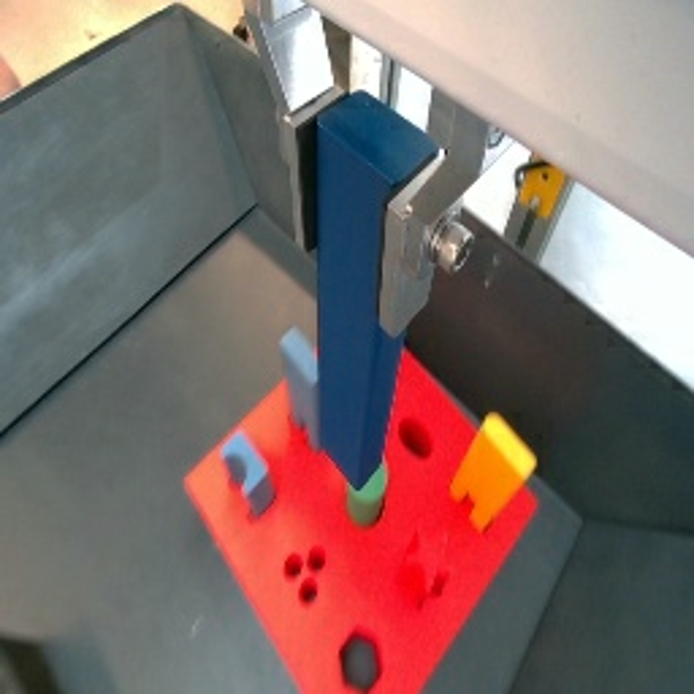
Can you tell me which is farther away, the spot at pixel column 356, row 532 or the spot at pixel column 353, row 248?
The spot at pixel column 356, row 532
Can you tell me which is farther away, the spot at pixel column 589, row 494 or the spot at pixel column 313, row 649?
The spot at pixel column 589, row 494
From the viewpoint of this shot, is the spot at pixel column 391, row 551 under 9.3 inches away? Yes or no?
No
